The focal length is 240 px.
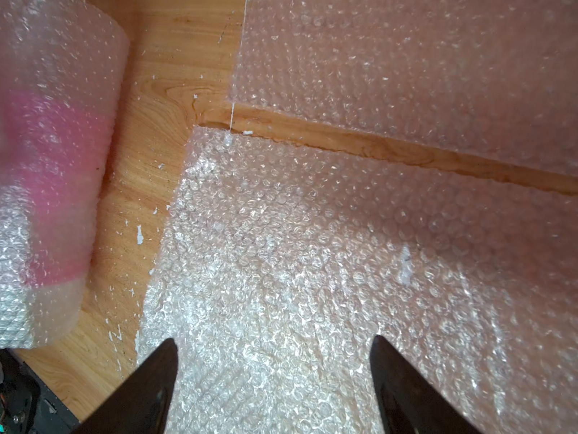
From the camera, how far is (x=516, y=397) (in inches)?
5.94

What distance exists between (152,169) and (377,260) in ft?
0.77

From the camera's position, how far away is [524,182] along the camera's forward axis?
0.497 ft

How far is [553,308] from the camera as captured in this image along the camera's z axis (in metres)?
0.15

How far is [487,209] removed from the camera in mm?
157

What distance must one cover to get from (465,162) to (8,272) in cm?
37.7

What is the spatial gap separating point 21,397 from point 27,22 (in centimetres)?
42.4

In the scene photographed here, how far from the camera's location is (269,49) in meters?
0.21

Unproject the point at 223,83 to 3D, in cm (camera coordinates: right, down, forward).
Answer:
(-6.2, -11.7, 22.3)

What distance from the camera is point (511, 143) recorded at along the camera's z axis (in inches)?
6.04

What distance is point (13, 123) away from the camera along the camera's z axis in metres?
0.20

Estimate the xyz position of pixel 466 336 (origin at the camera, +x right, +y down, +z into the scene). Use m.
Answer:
(0.110, 0.070, 0.159)

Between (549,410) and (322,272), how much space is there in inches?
5.61

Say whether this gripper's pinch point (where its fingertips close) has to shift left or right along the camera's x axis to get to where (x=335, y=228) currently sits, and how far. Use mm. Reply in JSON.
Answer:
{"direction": "right", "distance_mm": 39}

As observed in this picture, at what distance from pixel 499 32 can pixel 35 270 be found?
40.6 cm

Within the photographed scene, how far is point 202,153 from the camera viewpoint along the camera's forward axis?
230 mm

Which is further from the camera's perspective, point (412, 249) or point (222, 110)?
point (222, 110)

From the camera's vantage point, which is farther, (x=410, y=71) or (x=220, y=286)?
(x=220, y=286)

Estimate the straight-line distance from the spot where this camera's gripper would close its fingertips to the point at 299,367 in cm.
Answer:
11.7

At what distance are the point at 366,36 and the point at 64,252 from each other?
1.091 ft

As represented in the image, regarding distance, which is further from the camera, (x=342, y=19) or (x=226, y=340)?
(x=226, y=340)

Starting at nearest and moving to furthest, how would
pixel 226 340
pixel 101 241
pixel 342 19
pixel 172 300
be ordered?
1. pixel 342 19
2. pixel 226 340
3. pixel 172 300
4. pixel 101 241

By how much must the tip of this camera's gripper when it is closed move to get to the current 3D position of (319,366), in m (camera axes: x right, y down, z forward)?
(0.027, 0.058, 0.094)

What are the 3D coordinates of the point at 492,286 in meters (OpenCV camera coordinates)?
(0.124, 0.040, 0.156)

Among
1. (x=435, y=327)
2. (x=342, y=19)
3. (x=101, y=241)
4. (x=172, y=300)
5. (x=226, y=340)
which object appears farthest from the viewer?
(x=101, y=241)

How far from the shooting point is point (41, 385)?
0.31 meters

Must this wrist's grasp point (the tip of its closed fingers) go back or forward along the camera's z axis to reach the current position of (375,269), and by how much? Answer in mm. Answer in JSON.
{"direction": "forward", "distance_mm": 82}
